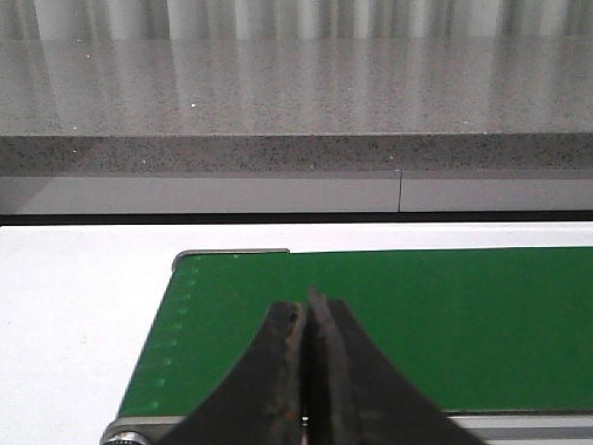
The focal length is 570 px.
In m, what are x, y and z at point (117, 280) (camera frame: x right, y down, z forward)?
(-0.154, 0.050, 0.500)

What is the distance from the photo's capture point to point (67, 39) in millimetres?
999

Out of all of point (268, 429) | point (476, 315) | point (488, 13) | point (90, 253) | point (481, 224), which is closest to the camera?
point (268, 429)

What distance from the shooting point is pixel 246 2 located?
96.5 centimetres

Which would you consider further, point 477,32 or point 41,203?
point 477,32

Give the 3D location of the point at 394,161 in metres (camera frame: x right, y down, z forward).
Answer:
(0.097, -0.061, 0.565)

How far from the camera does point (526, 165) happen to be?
0.558 metres

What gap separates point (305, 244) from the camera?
552mm

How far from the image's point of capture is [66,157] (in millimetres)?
575

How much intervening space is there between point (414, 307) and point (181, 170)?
1.055 feet

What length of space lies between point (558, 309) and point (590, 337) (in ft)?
0.089

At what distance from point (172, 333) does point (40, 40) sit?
874mm

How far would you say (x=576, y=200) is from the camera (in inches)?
23.19

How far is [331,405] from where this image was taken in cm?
8.8

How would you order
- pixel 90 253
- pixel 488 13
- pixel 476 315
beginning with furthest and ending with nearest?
pixel 488 13, pixel 90 253, pixel 476 315

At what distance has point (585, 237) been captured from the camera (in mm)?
553

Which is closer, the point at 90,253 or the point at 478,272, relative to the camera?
the point at 478,272

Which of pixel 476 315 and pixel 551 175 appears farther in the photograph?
pixel 551 175

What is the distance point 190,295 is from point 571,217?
0.426 meters

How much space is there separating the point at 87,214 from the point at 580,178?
510 millimetres

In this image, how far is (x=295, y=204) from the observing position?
23.48 inches

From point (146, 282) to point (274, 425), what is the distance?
1.451 feet

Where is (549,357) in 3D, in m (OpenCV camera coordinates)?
(0.129, 0.069, 0.296)
